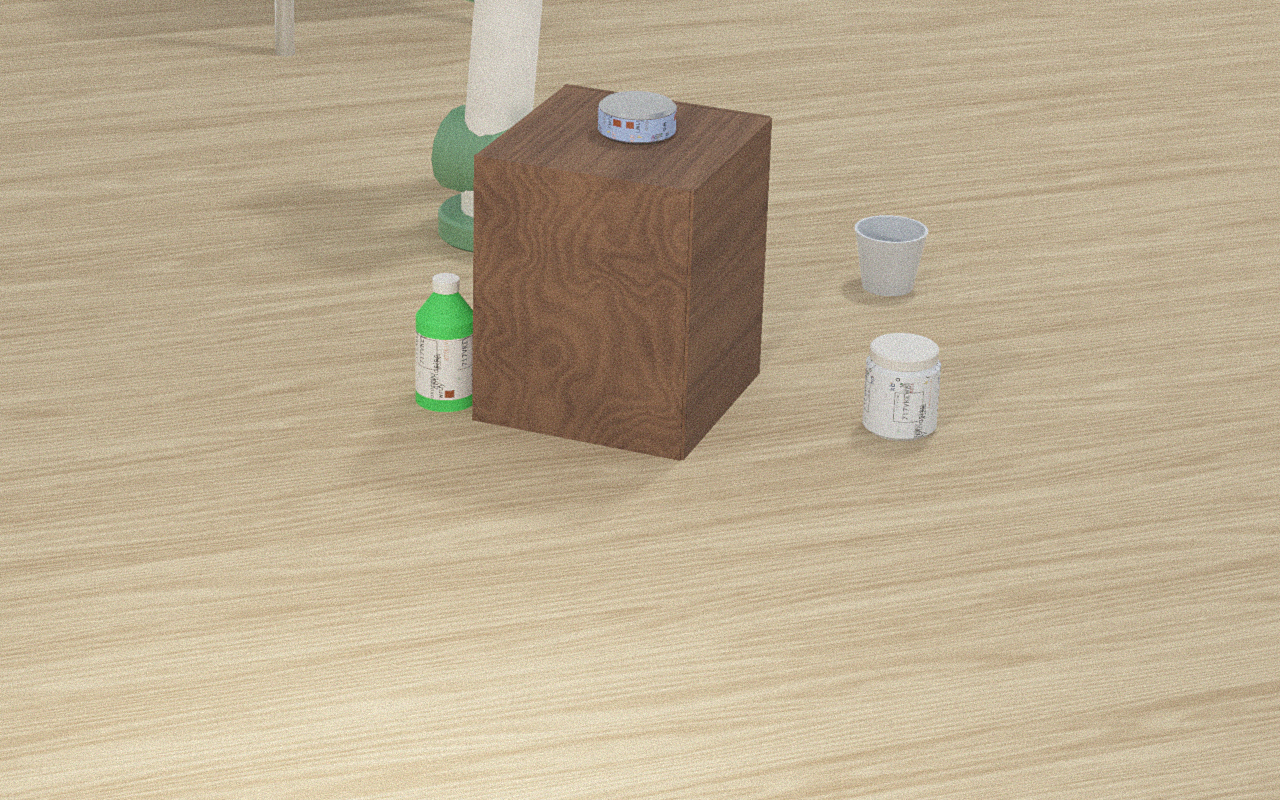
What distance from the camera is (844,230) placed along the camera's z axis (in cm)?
402.7

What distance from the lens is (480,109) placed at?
3881 millimetres

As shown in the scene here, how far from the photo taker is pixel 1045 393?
3588 mm

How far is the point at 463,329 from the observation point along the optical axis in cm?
346.2

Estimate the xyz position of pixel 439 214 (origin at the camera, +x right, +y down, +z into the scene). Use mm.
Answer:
(-253, -234, 3951)

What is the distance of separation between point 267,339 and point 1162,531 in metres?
1.076

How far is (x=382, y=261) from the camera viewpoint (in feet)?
12.758

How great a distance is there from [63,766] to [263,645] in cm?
27.5

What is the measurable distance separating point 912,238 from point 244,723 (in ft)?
4.285

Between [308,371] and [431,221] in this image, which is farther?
[431,221]

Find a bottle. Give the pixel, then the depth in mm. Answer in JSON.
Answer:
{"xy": [444, 348], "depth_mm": 3463}

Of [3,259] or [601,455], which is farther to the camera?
[3,259]

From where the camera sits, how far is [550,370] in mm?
3417

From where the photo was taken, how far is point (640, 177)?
3303 mm

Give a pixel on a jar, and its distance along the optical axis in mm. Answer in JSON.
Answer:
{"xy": [901, 387], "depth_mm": 3428}

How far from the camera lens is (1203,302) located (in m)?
3.844

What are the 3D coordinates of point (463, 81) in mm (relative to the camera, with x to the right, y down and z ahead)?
(-254, -459, 4510)

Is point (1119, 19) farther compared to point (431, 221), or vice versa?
point (1119, 19)

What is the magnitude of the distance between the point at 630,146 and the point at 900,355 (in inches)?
14.73
